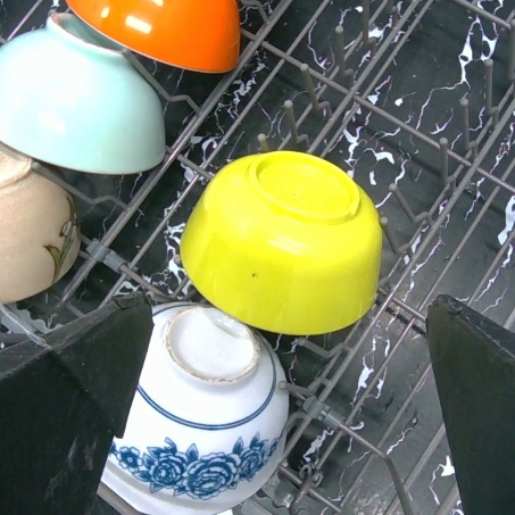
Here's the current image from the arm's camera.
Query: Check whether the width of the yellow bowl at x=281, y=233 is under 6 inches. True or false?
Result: true
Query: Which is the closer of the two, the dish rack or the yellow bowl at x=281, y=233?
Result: the yellow bowl
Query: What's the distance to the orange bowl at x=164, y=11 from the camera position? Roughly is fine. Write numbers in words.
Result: twelve inches
